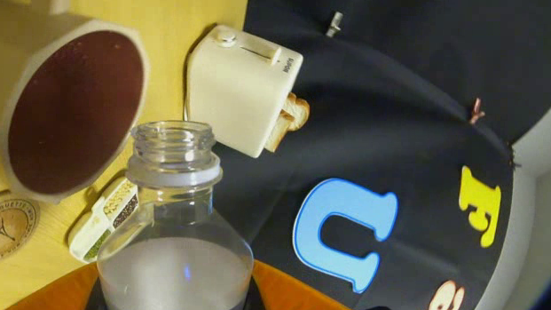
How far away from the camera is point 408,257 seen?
77.3 cm

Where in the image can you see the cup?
(50, 91)

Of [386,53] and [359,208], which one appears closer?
[359,208]

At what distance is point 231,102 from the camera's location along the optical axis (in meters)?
0.443

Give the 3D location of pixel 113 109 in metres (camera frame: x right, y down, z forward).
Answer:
(-0.076, -0.025, 0.120)

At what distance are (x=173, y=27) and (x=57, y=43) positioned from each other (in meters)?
0.314

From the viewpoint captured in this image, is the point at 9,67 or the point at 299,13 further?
the point at 299,13

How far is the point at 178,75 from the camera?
42.3cm

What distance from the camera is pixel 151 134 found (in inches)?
3.42

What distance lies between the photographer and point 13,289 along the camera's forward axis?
0.629 feet

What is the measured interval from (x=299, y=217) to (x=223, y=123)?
1.234 ft

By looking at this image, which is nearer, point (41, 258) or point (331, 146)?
point (41, 258)

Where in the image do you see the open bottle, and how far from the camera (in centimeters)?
[174,271], 8.8 centimeters

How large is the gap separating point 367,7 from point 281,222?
895mm

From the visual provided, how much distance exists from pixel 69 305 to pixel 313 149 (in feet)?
2.579

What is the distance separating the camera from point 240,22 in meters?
0.606

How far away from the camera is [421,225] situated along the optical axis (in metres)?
0.833

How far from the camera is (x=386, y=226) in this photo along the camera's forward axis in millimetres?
794

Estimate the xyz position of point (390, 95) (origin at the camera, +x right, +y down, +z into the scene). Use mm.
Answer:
(460, -244, 1045)
